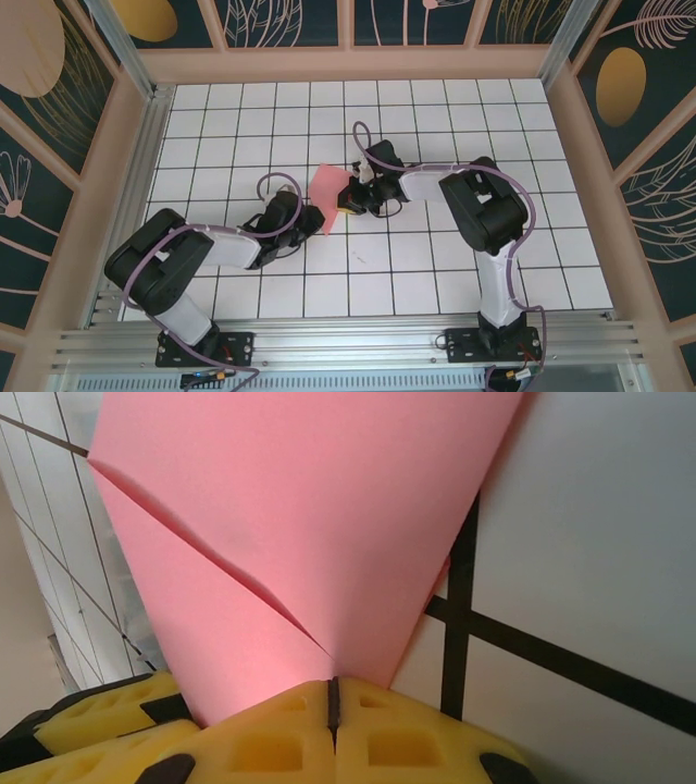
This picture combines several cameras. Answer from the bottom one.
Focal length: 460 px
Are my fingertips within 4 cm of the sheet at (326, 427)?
no
